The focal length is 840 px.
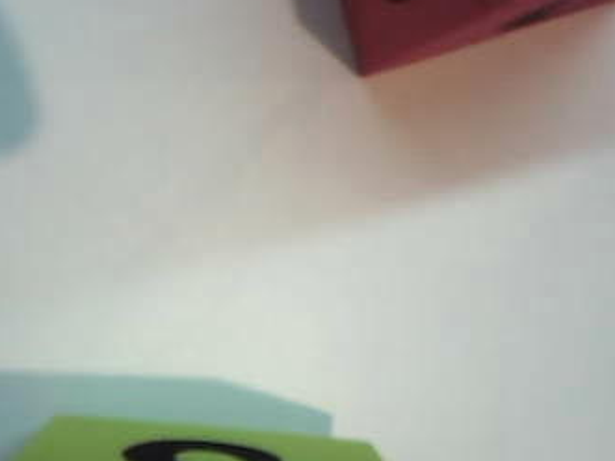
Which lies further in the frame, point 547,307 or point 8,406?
point 547,307

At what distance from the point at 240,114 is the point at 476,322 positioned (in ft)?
0.18

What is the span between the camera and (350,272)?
14.1 centimetres

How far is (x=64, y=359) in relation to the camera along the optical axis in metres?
0.13

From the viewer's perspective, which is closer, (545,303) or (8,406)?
(8,406)

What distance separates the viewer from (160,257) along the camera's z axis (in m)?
0.13

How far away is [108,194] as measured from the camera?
0.427 ft

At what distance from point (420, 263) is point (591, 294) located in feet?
0.11

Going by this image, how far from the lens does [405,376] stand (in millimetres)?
144

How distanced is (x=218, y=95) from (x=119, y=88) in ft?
0.05

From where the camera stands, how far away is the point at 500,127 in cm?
14.8

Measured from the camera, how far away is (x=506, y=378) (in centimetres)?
15.0

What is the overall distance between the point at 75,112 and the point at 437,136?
59mm

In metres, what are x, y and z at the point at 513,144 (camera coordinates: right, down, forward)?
(0.035, -0.015, 0.149)

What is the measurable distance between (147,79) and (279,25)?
0.02 meters

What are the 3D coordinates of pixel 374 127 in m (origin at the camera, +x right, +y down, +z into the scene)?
(0.011, -0.017, 0.142)

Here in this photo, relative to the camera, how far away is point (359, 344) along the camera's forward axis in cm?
14.2

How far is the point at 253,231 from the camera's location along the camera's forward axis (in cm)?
13.6

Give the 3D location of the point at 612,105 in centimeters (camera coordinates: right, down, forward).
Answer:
(5.3, -2.2, 15.4)

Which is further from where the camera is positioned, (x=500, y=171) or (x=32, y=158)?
(x=500, y=171)
